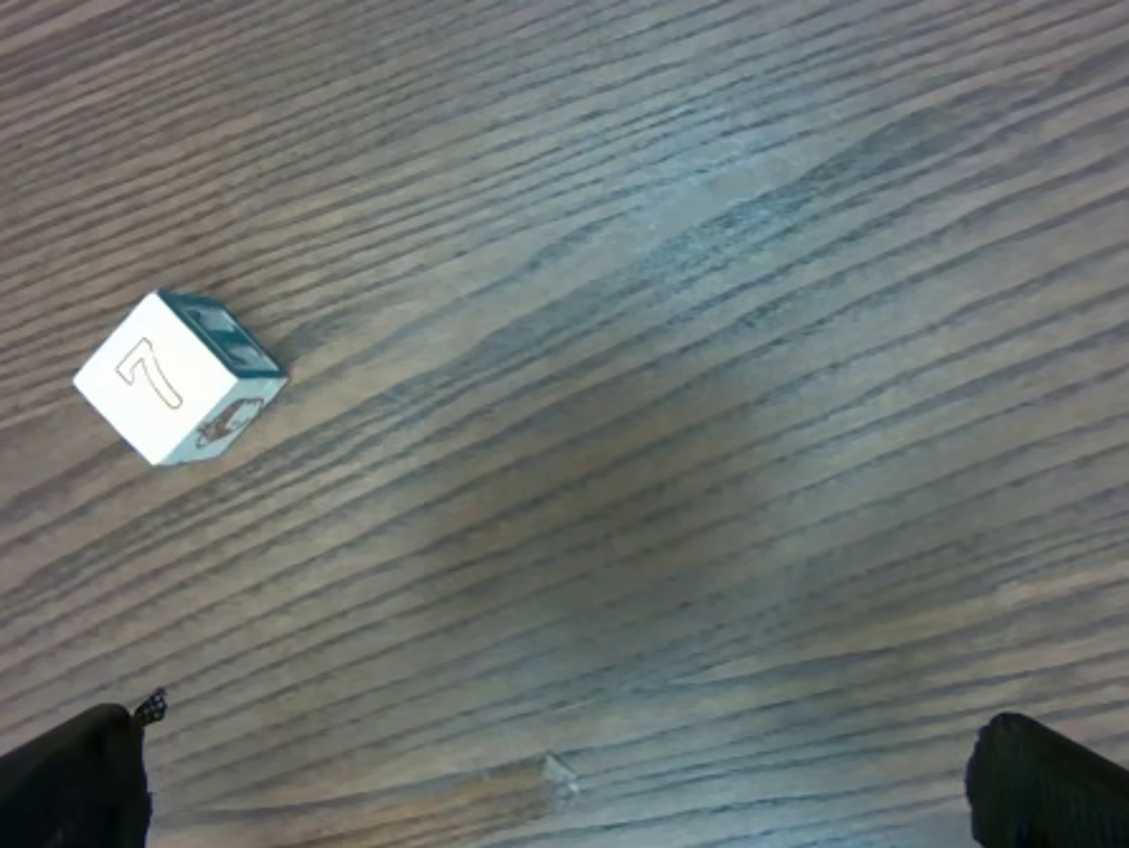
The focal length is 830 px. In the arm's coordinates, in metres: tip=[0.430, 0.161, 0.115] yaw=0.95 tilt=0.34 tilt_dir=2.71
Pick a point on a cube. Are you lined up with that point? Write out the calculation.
Cube: pixel (183, 377)
Going straight down, the gripper lands at: (611, 544)
Error right in the image ≈ -0.097 m
Error up in the image ≈ 0.043 m
Image right, in the arm's axes = (cos(yaw), sin(yaw)) = (cos(0.95), sin(0.95)) = (0.582, 0.813)
Image up, in the arm's axes = (-sin(yaw), cos(yaw)) = (-0.813, 0.582)
Move = error right × image right + error up × image up = -0.097 × (0.582, 0.813) + 0.043 × (-0.813, 0.582) = (-0.091, -0.054) m
New position = tip + move = (0.430, 0.161) + (-0.091, -0.054) = (0.339, 0.107) m
Distance to move = √((-0.091)² + (-0.054)²) = 0.106 m
Lined up (within 0.02 m)? 0.106 ≥ 0.02, so no
